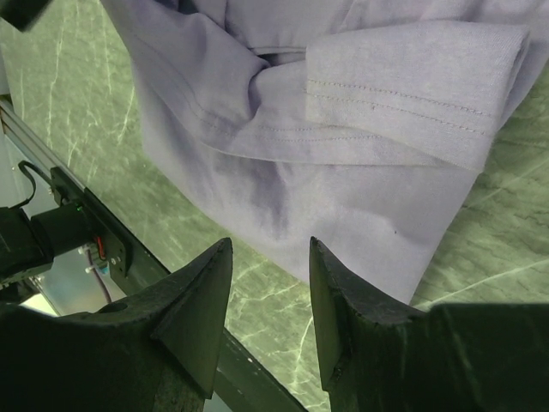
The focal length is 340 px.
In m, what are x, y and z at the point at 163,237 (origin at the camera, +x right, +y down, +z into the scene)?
(-0.134, 0.037, 0.383)

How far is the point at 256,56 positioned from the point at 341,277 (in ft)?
0.508

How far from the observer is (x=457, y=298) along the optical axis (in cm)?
19.2

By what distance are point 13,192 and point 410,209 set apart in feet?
2.626

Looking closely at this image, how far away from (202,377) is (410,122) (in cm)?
11.9

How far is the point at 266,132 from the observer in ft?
0.673

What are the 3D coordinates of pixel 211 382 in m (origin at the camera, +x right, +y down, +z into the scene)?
(-0.023, 0.059, 0.110)

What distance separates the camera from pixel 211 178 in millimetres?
246

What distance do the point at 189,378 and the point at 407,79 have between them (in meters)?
0.132

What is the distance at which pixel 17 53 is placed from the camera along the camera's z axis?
1.506 feet

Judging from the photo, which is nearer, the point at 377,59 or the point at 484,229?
the point at 377,59

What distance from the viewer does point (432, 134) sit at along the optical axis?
0.128 meters

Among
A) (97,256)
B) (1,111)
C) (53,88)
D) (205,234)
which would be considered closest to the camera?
(205,234)

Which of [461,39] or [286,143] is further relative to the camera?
[286,143]

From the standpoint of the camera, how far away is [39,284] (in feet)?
2.965

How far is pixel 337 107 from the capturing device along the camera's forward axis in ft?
0.525

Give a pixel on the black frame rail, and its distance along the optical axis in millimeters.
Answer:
(94, 232), 471 millimeters

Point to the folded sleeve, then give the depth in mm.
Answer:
(403,94), 140 mm

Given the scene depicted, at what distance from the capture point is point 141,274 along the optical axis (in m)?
0.451
